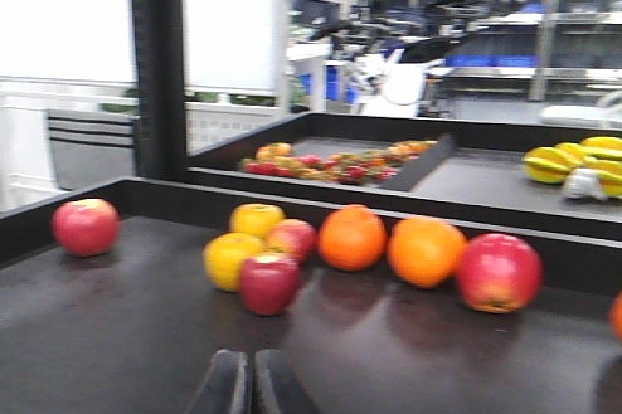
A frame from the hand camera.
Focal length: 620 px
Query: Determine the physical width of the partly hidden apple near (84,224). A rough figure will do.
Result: 4 inches
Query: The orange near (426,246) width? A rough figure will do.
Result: 4 inches
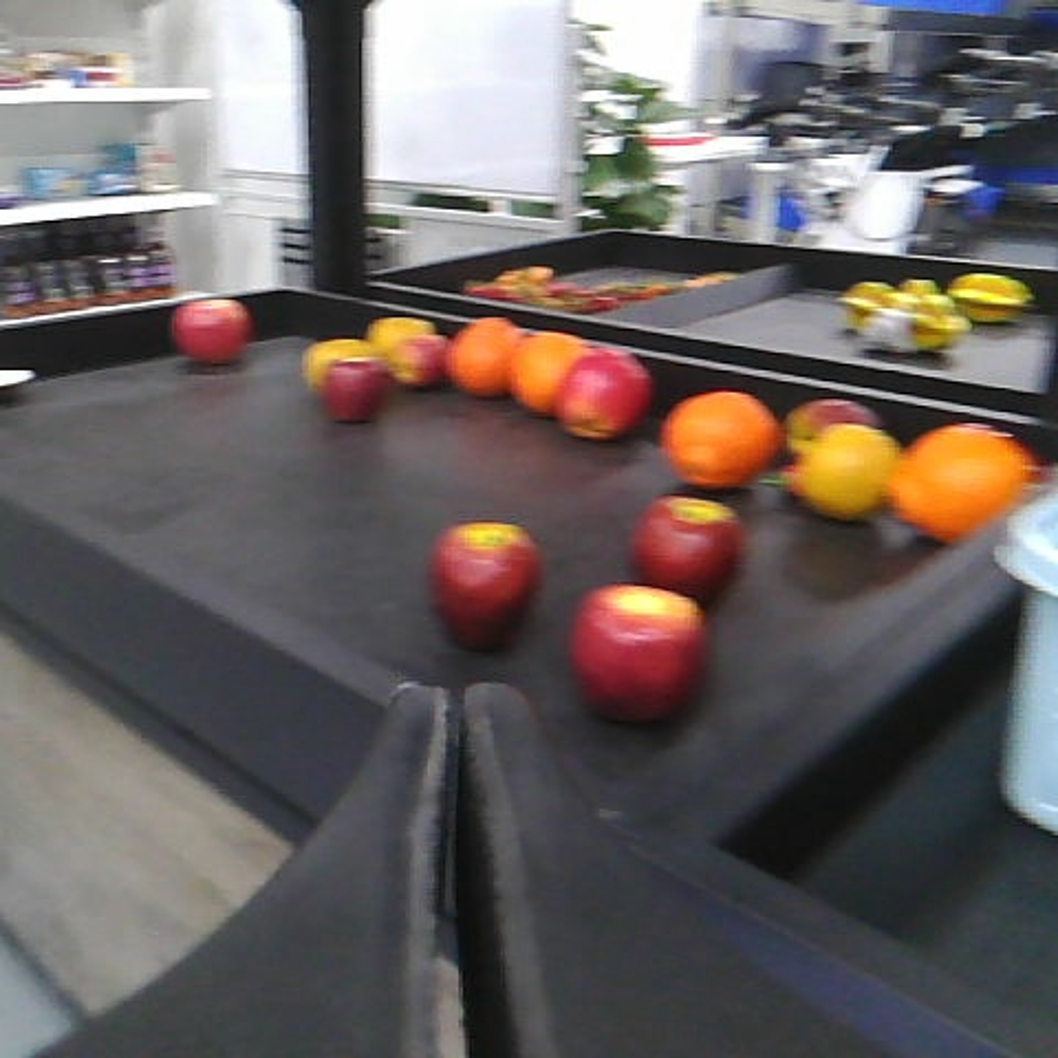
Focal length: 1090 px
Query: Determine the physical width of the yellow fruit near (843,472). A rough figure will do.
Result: 3 inches
